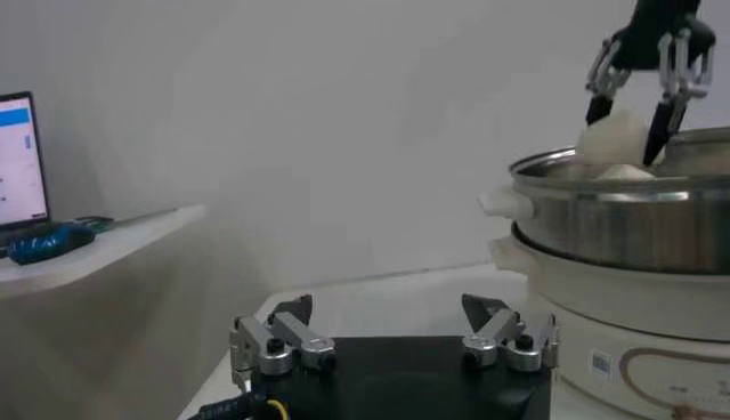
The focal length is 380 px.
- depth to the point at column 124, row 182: 758 millimeters
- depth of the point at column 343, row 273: 767 millimeters
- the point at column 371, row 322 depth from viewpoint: 588 millimeters
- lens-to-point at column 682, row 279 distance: 269 millimeters
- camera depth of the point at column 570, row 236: 329 millimeters
